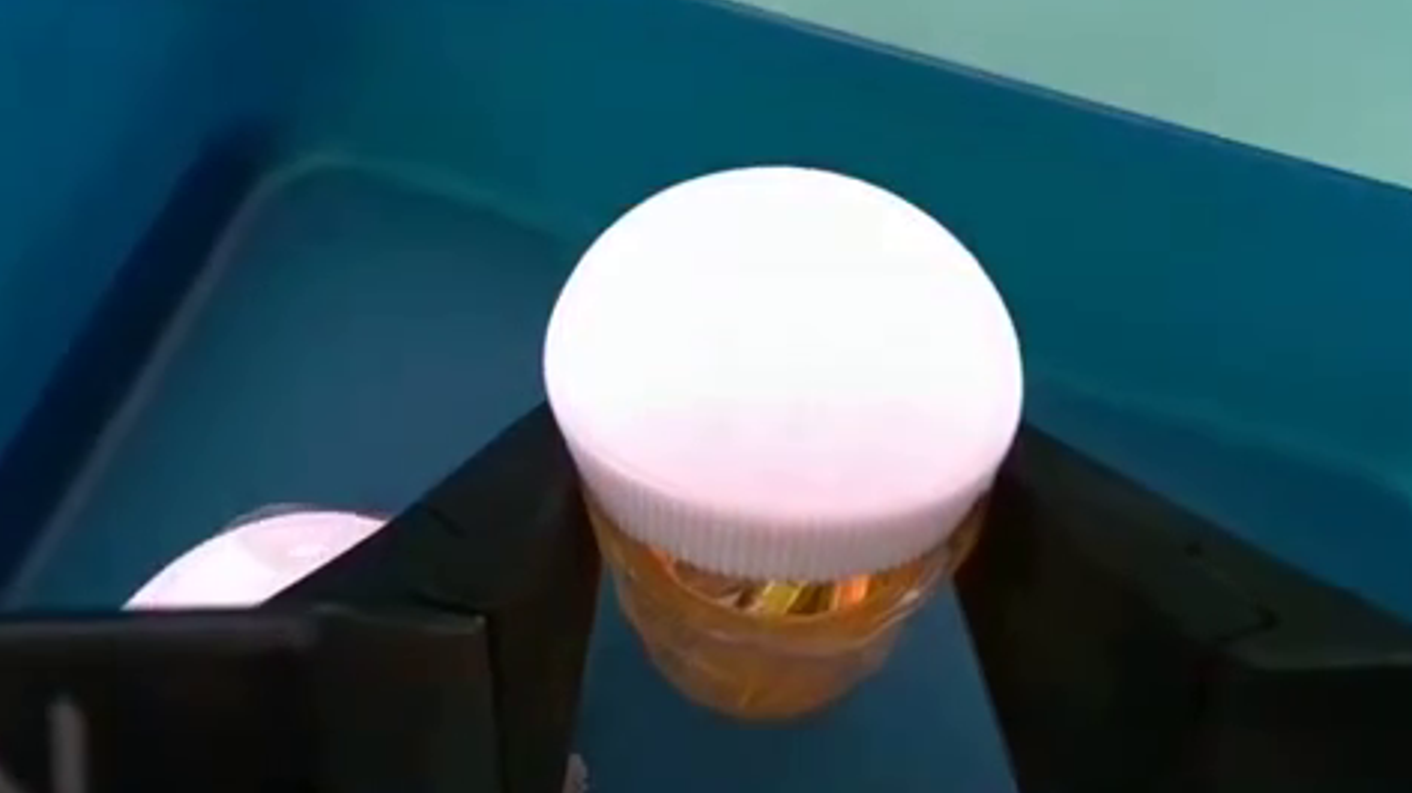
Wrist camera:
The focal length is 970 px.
the white cap near 788,366 width (real) (millimetres): 42
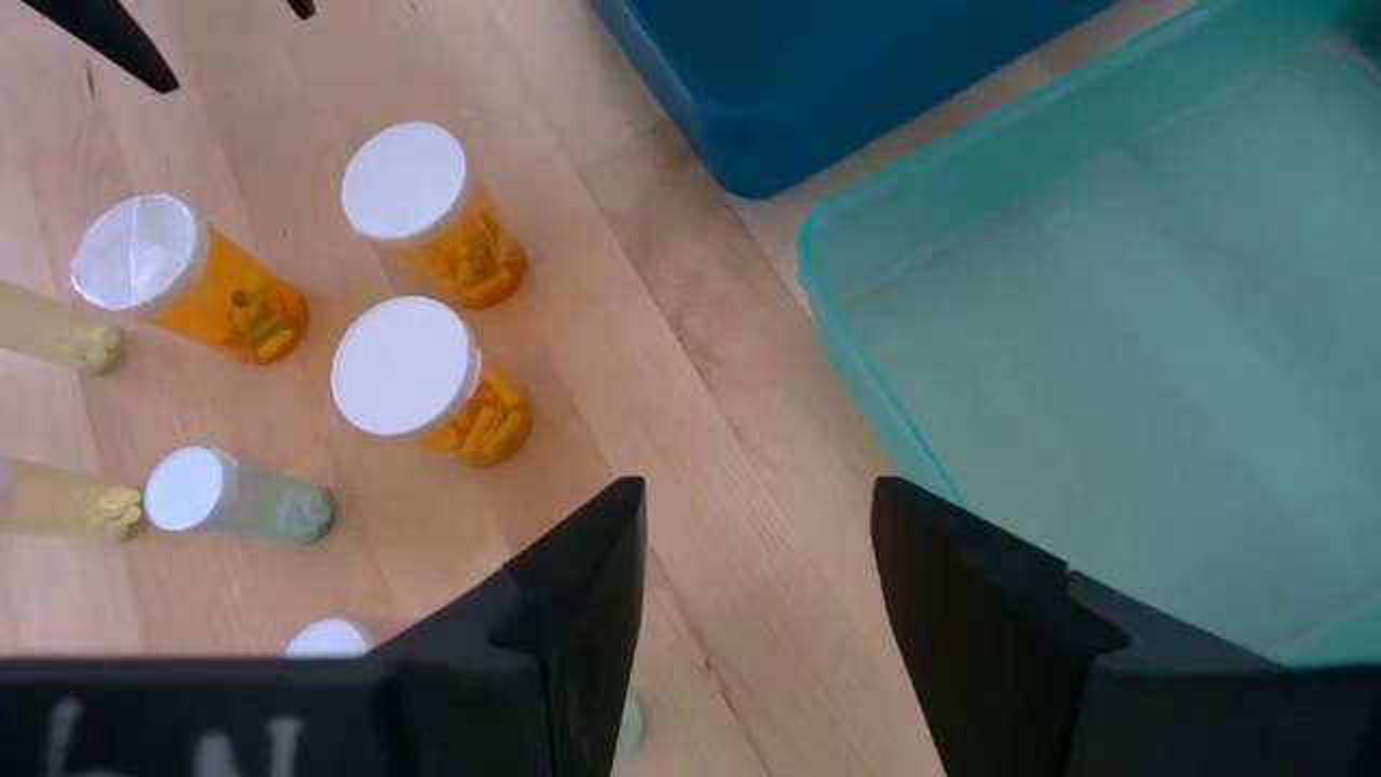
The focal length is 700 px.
the cap near 404,370 width (real) (millimetres): 43
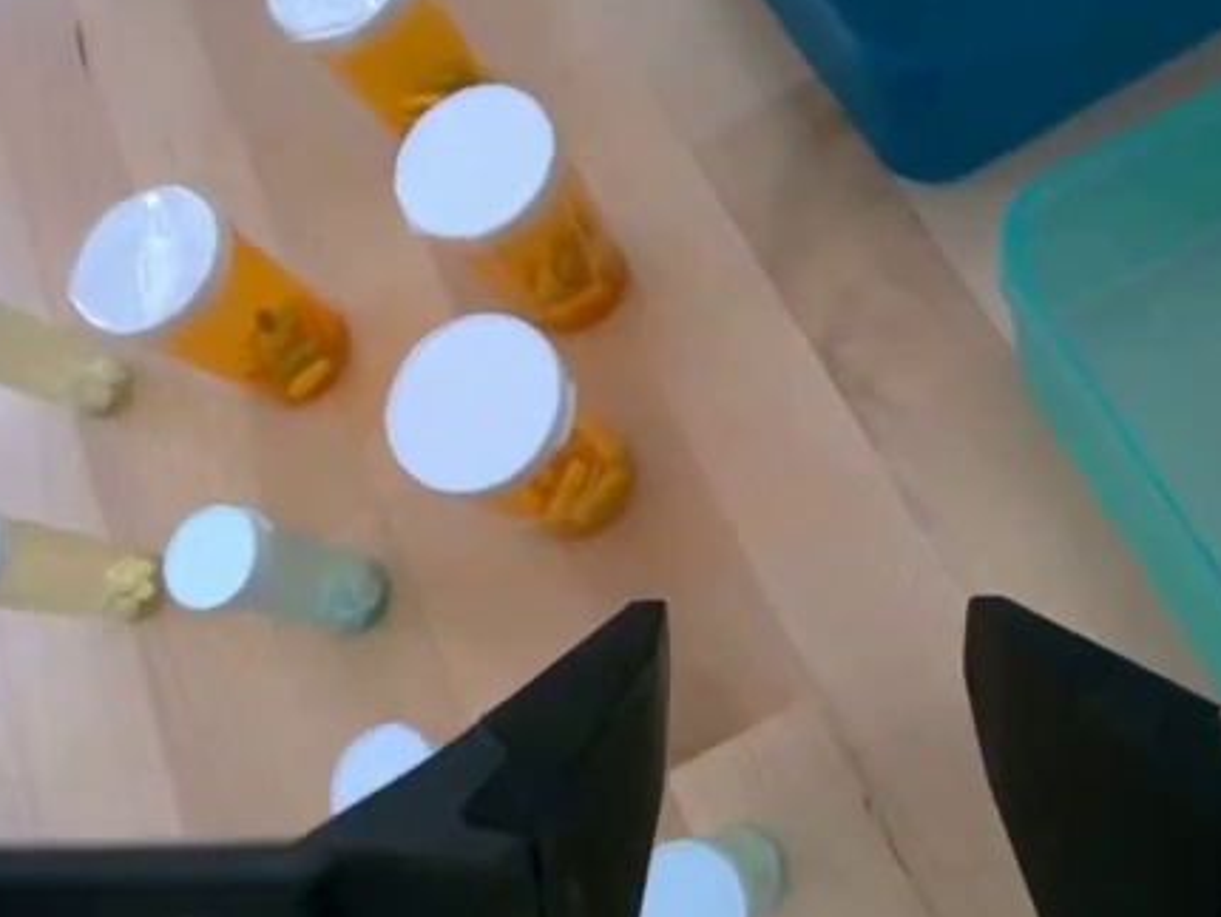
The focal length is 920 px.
the bottle near 495,200 width (real) (millimetres): 38
